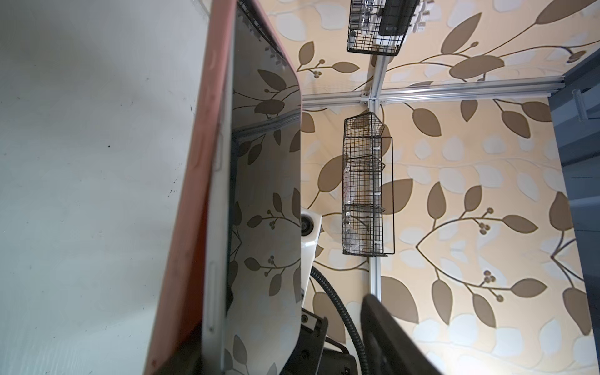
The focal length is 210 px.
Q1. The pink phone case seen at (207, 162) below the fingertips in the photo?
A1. no

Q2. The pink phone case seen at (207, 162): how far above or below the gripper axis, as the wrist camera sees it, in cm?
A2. up 6.7

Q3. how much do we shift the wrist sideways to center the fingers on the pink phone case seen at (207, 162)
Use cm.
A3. left 2.5

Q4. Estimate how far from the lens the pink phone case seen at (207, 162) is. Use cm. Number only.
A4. 5.8

